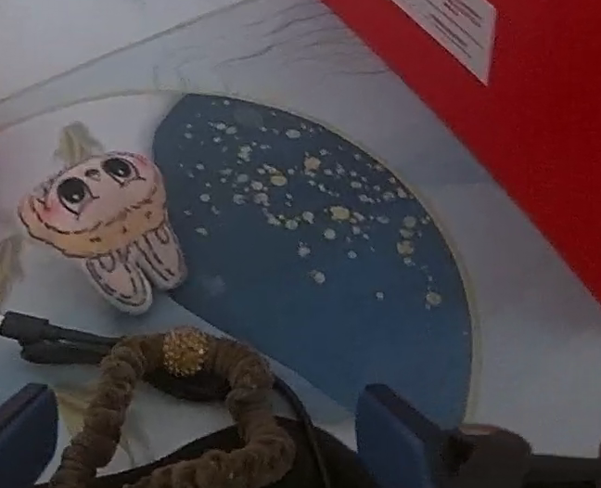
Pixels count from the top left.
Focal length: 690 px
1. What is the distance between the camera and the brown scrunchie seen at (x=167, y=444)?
Approximately 197 millimeters.
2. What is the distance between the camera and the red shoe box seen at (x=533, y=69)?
Approximately 224 millimeters.
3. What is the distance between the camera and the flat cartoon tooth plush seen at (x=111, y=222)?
Approximately 218 millimeters.
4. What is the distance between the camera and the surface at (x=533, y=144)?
Approximately 240 millimeters.
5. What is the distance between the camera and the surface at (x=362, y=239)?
Approximately 251 millimeters.
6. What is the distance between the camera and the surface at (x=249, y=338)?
Approximately 222 millimeters.
